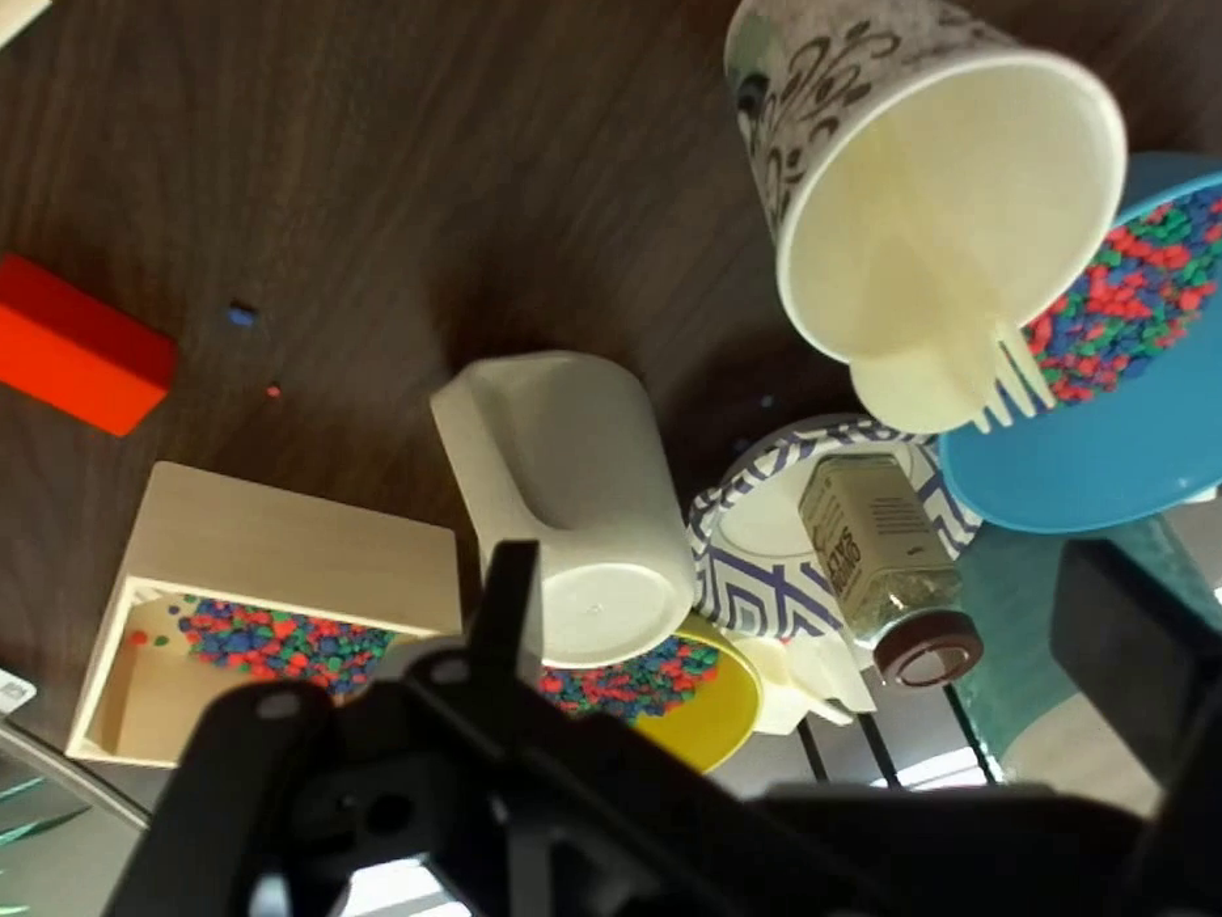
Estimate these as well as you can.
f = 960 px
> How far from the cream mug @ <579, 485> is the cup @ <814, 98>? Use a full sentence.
The cream mug @ <579, 485> lies at a distance from the cup @ <814, 98> of about 161 mm.
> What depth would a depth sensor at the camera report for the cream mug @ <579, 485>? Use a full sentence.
In camera coordinates, the cream mug @ <579, 485> has a depth of 349 mm.
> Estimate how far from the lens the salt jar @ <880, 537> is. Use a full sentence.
The salt jar @ <880, 537> lies at roughly 426 mm from the camera.
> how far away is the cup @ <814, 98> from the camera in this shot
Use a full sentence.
The range from the camera to the cup @ <814, 98> is 242 mm.
